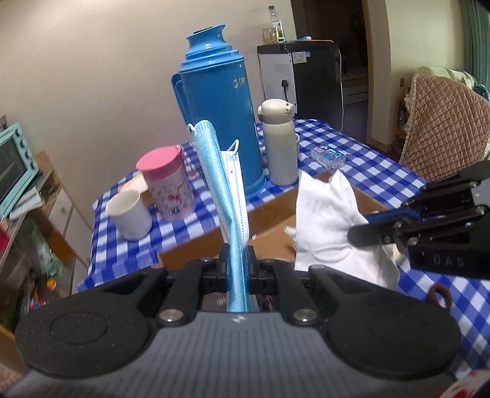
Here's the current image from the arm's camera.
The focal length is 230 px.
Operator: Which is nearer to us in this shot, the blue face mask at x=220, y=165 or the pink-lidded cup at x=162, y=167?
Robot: It looks like the blue face mask is nearer.
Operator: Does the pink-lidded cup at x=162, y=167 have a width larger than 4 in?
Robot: no
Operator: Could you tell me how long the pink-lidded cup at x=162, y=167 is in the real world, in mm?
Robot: Estimated 154 mm.
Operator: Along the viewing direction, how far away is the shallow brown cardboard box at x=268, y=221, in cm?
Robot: 39.4 cm, roughly.
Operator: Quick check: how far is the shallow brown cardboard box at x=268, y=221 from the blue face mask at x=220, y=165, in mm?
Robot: Around 250 mm.
